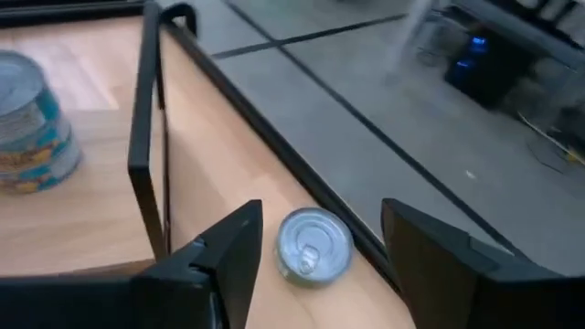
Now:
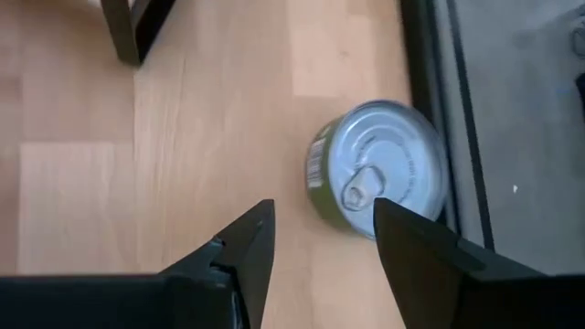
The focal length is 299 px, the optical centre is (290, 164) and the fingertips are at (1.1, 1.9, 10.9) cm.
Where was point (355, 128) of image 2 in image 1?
[288, 229]
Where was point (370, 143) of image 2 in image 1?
[300, 233]
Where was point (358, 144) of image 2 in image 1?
[294, 237]
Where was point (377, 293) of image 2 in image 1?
[363, 319]
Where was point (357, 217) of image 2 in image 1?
[313, 276]
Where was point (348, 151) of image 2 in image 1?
[290, 243]
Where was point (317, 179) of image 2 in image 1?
[285, 270]
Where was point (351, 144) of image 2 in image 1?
[290, 239]
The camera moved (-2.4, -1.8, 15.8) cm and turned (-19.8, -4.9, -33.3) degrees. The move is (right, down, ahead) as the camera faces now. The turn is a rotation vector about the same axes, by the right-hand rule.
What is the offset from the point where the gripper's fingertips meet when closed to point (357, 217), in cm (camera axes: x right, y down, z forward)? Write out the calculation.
Same point in image 1: (313, 276)
Lens distortion: small
Without the rotation = (313, 276) rotated by (19.8, 4.9, 33.3) degrees = (302, 175)
Parallax in x = 302 - 357 = -55 px
Pixels from centre = 302 - 290 = 12 px
Depth = (focal length × move right - pixels from centre × move ahead) / parallax = (299 × (-2.4) - 12 × 15.8) / (-55) = (-717.6 - 189.6) / (-55) = -907.2 / (-55) = 16.5 cm
Right of the camera = (x - centre x) × depth / focal length = (357 - 290) × 16.5 / 299 = 3.7 cm
Down from the camera = (y - centre y) × depth / focal length = (217 - 164) × 16.5 / 299 = 2.9 cm
From the fingertips = (right, down, depth) - fingertips = (3.7, 2.9, 16.5) - (1.1, 1.9, 10.9) = (2.6, 1.0, 5.6) cm
If I closed now, would that point be between the fingertips? no
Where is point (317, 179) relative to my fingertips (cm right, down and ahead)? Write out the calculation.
Same point in image 1: (285, 270)
Lens distortion: small
Without the rotation = (285, 270) rotated by (19.8, 4.9, 33.3) degrees = (283, 156)
Parallax in x = 283 - 317 = -34 px
Pixels from centre = 283 - 290 = -7 px
Depth = (focal length × move right - pixels from centre × move ahead) / parallax = (299 × (-2.4) - (-7) × 15.8) / (-34) = (-717.6 - (-110.6)) / (-34) = -607 / (-34) = 17.9 cm
Right of the camera = (x - centre x) × depth / focal length = (317 - 290) × 17.9 / 299 = 1.6 cm
Down from the camera = (y - centre y) × depth / focal length = (179 - 164) × 17.9 / 299 = 0.9 cm
From the fingertips = (right, down, depth) - fingertips = (1.6, 0.9, 17.9) - (1.1, 1.9, 10.9) = (0.5, -1.0, 7.0) cm
If I closed now, would that point be between the fingertips? no
